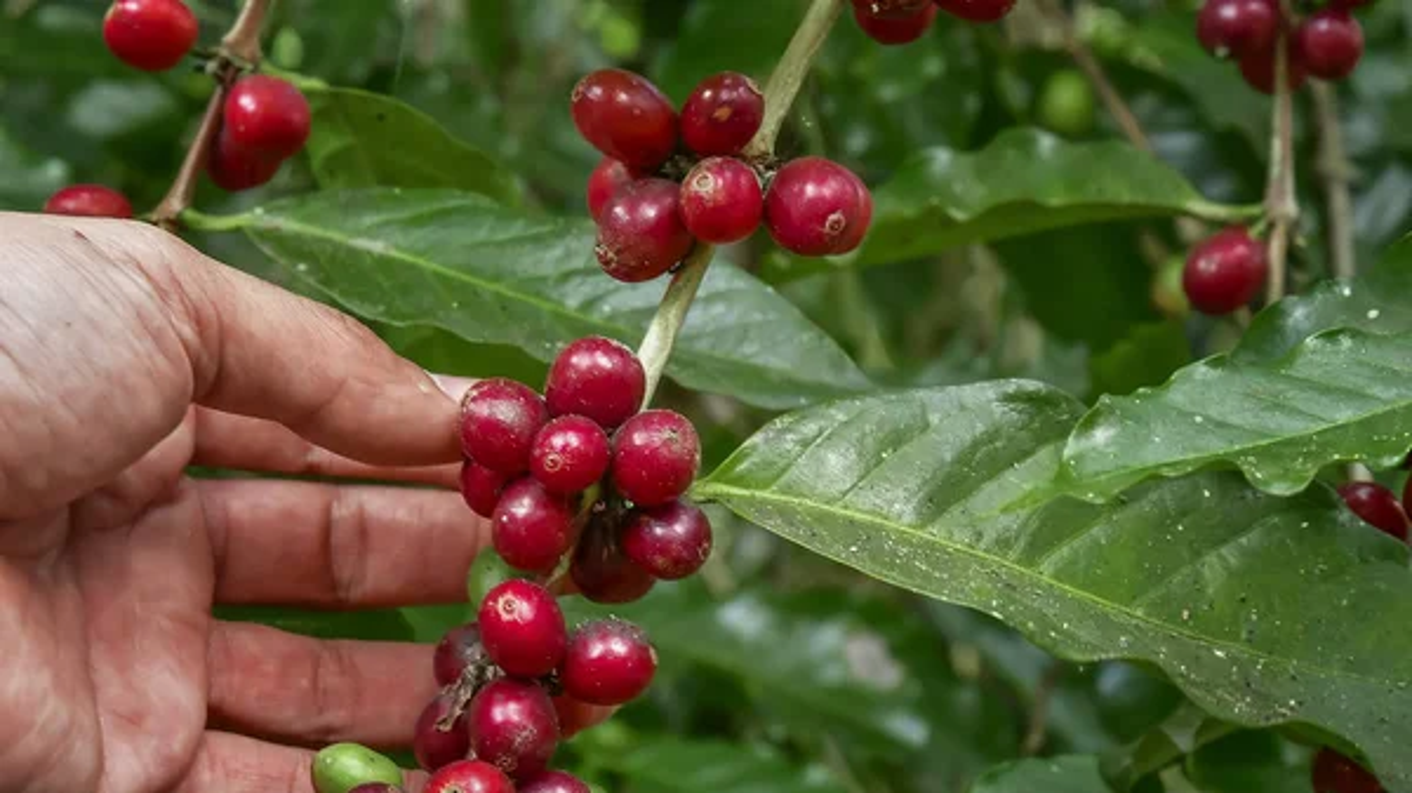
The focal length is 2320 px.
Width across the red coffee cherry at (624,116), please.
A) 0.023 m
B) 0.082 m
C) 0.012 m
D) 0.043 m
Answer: C
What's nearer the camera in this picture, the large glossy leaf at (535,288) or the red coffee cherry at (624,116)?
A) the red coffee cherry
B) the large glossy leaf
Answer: A
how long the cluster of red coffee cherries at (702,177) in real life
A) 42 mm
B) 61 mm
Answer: A
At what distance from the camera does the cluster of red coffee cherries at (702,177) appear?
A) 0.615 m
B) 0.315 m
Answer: B
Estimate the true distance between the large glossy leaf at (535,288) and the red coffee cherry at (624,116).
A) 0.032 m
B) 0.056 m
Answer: B
